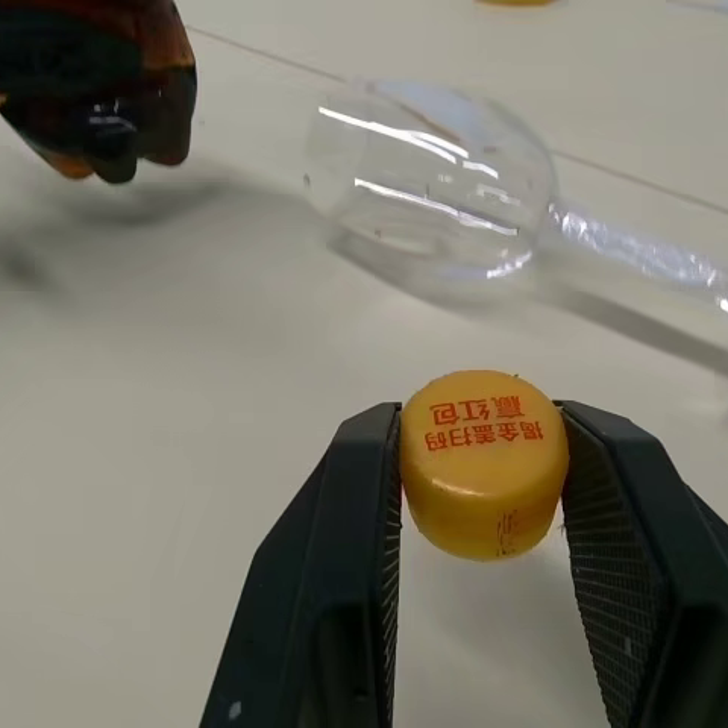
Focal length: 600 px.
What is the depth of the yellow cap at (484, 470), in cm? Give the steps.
True size ≈ 2.9 cm
Endpoints: (484, 370), (484, 558)
Size in pixels = 558 − 370 = 188 px
Distance from the camera = focal length × true size ÷ size in pixels = 600 × 2.9 ÷ 188 = 9.3 cm
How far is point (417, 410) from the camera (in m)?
0.093
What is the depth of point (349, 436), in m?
0.081
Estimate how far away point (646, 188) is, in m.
0.297
